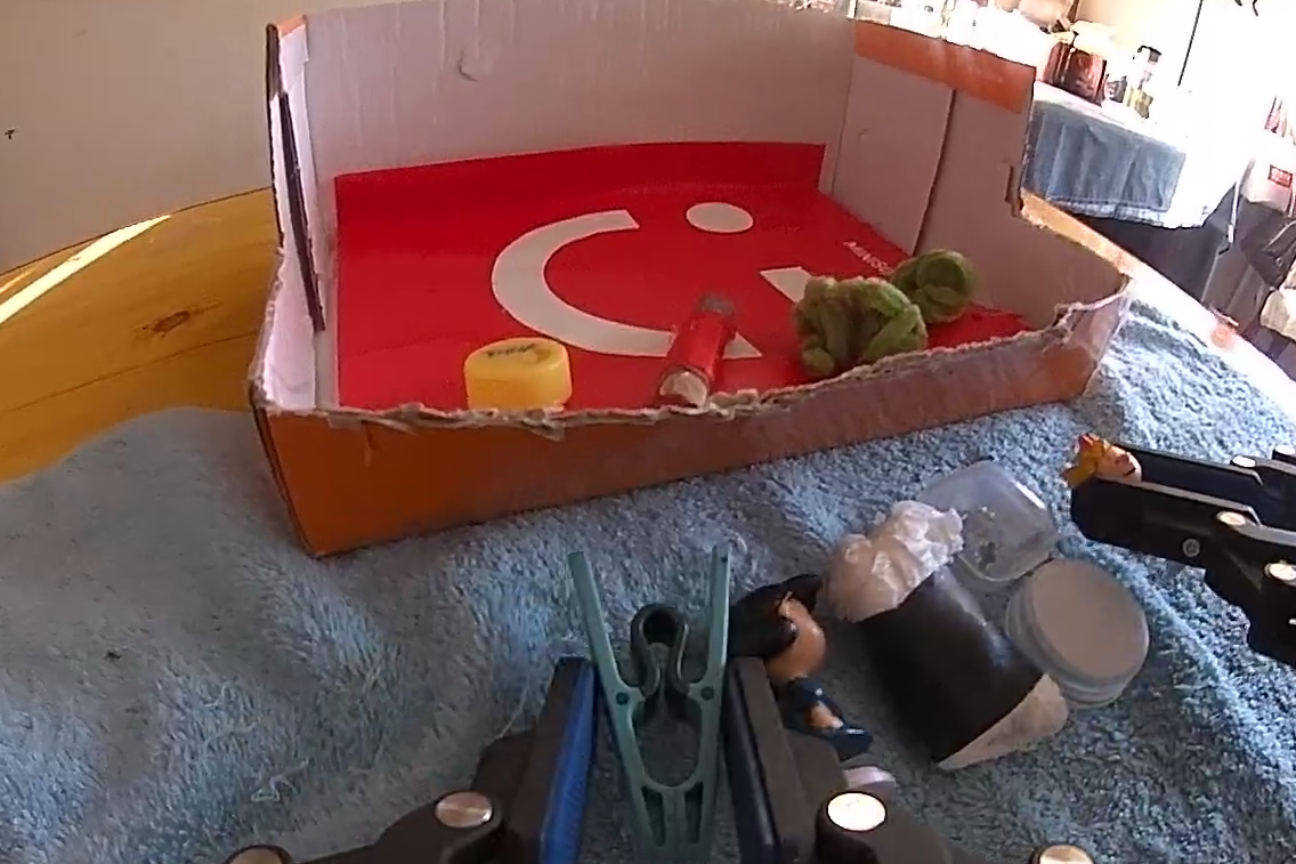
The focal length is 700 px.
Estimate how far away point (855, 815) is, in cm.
7.6
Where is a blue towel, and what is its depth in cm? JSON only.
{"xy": [121, 723], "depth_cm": 11.4}
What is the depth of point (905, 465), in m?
0.199
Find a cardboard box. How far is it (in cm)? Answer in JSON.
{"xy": [914, 120], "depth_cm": 28.5}
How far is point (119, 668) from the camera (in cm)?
12.3
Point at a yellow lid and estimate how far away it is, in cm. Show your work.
Position in the image: (520, 373)
Edge pixels: (463, 373), (569, 373)
Span in the image = 569 - 463 = 106 px
Physical span ≈ 2.9 cm
Distance = focal length * physical span / span in the image = 700 * 2.9 / 106 = 19.2 cm
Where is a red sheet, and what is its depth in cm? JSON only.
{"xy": [590, 249], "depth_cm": 28.0}
